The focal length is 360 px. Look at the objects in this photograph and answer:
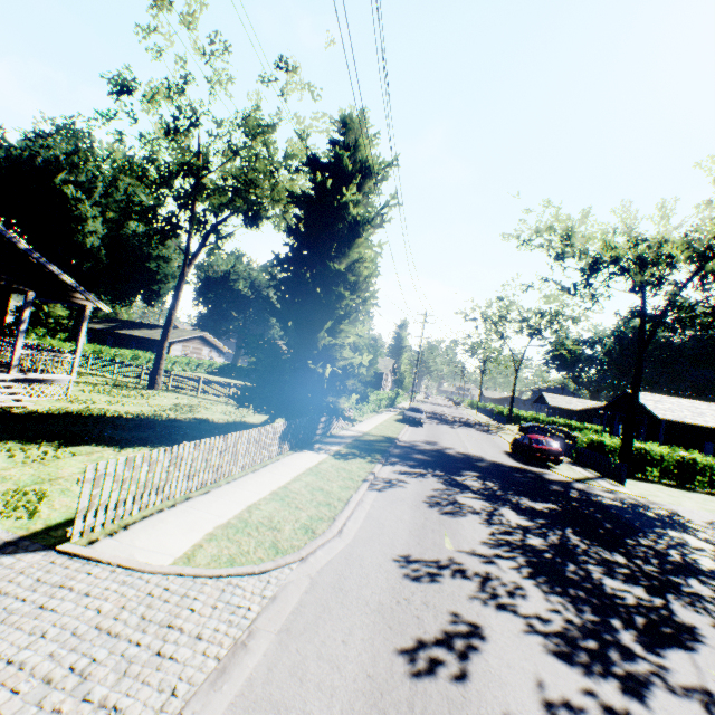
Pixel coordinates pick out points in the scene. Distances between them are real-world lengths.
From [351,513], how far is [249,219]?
26248 mm

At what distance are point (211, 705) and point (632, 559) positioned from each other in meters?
10.6

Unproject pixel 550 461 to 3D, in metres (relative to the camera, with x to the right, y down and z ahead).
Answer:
(11.64, 6.31, 21.59)

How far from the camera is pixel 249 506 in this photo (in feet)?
26.6

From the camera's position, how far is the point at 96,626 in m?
4.15

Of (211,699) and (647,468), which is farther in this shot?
(647,468)

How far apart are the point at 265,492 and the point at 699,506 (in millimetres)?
22086

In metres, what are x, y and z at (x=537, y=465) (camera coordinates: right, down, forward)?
(11.17, 6.68, 22.14)

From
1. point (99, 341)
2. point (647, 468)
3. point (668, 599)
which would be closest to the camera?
point (668, 599)

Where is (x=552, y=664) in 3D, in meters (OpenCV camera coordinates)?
(2.69, 4.23, 4.93)

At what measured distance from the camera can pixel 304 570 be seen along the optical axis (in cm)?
611

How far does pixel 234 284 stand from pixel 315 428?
2064 inches

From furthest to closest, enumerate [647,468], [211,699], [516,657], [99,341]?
1. [99,341]
2. [647,468]
3. [516,657]
4. [211,699]

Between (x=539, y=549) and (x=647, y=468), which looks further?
(x=647, y=468)

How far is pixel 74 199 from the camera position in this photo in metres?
36.7

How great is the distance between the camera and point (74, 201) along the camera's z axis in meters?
36.9

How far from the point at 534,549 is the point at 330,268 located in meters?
12.5

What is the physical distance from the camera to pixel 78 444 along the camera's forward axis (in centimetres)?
1053

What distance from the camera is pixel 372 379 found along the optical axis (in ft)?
58.9

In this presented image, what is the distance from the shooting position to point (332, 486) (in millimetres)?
10570

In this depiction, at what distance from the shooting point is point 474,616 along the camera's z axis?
5.70 metres

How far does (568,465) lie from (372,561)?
21.9 meters

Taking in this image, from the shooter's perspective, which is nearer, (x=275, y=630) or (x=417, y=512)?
(x=275, y=630)
